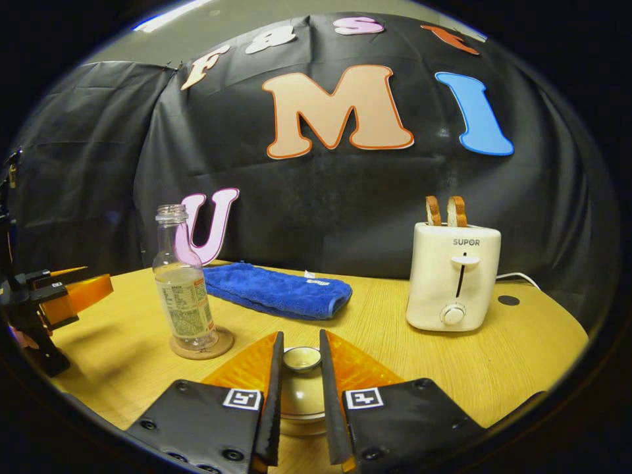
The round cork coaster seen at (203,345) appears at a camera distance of 214mm.
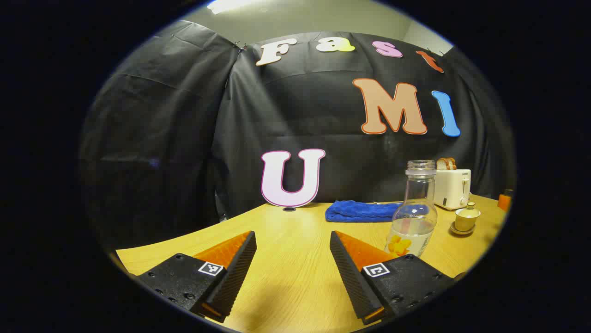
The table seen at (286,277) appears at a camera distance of 177mm.
